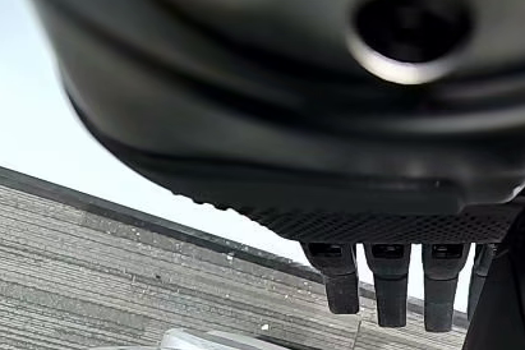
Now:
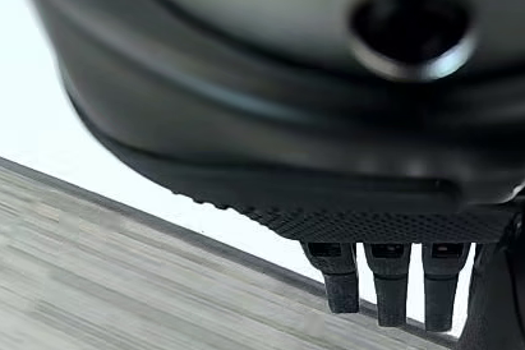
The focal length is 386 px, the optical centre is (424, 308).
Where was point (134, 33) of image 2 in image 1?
on the gripper
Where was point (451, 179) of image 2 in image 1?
on the gripper
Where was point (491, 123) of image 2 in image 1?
on the gripper
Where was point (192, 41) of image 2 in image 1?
on the gripper
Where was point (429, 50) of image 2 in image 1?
on the gripper
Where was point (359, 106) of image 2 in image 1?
on the gripper
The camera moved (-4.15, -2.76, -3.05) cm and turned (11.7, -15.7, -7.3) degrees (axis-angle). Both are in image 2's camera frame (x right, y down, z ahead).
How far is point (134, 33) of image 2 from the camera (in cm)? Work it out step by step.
Same point in image 1: it moves with the camera, so can't triangulate
Estimated depth ≈ 4.0 cm
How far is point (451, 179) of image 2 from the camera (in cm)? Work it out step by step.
Same point in image 1: it moves with the camera, so can't triangulate
Estimated depth ≈ 5.5 cm
